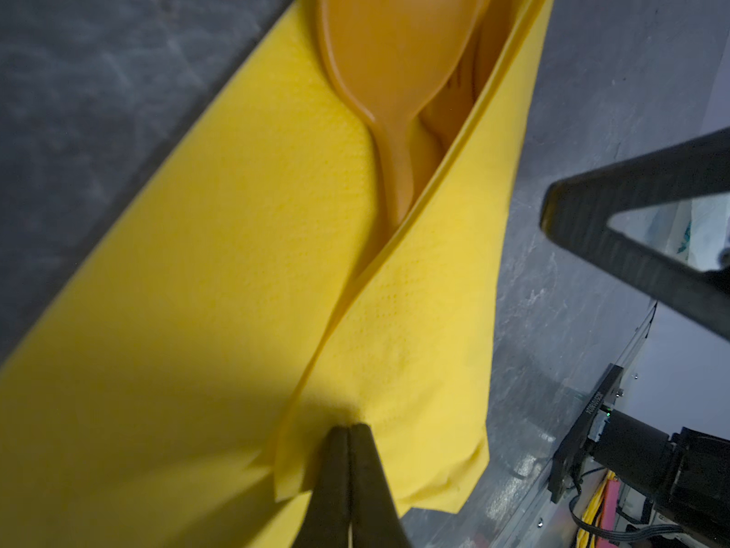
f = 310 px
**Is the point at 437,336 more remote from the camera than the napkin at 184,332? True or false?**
true

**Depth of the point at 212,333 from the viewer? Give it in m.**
0.063 m

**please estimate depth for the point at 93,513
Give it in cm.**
5.7 cm

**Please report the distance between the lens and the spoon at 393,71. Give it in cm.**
6.9 cm

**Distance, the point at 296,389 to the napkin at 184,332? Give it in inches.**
1.3 in

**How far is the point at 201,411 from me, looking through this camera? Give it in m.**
0.066 m

